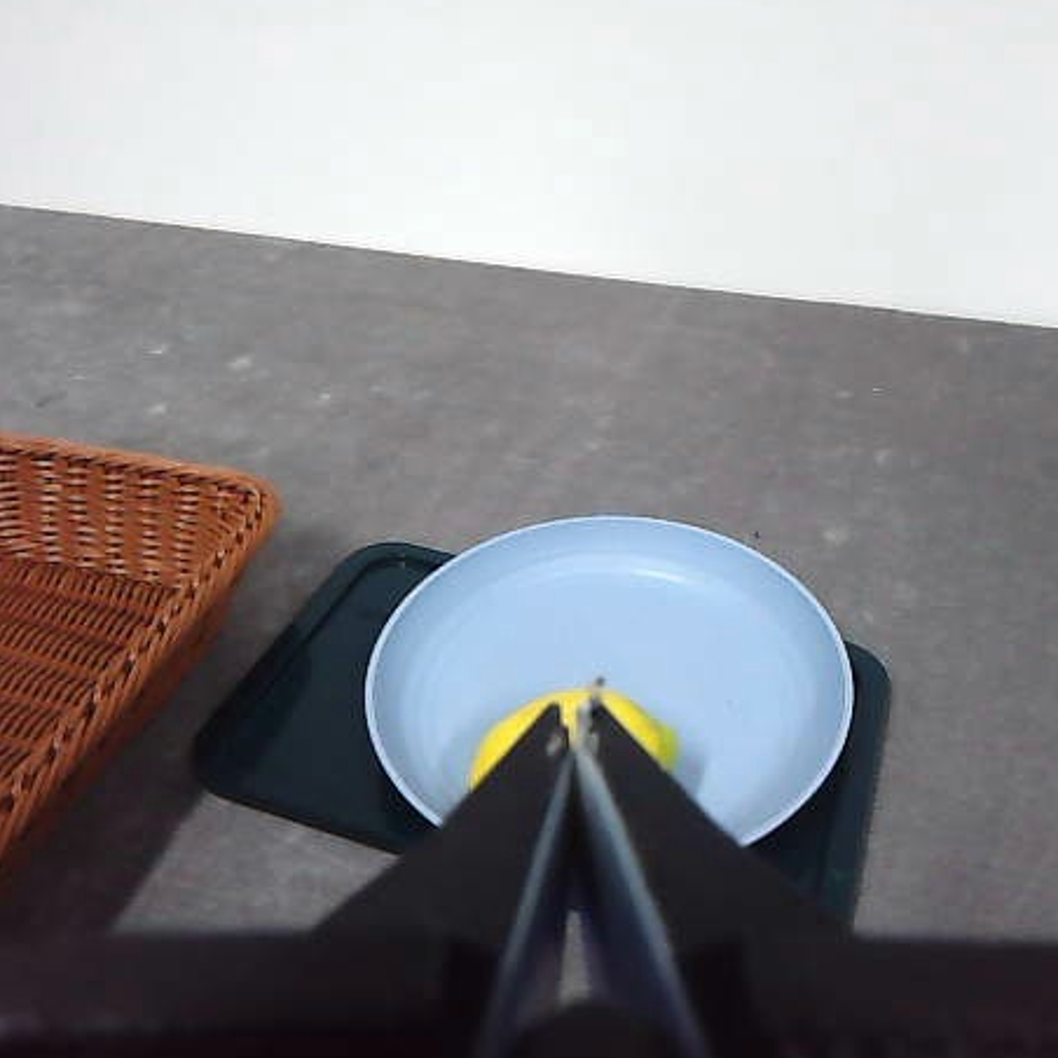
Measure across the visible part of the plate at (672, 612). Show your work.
Actual span ≈ 19.6 cm
Edge pixels: (372, 659), (851, 689)
Span in the image = sqrt((851 - 372)^2 + (689 - 659)^2) = 480 px
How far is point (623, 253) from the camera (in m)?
0.786
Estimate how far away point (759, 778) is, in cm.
41.4
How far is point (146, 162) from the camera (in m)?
0.867
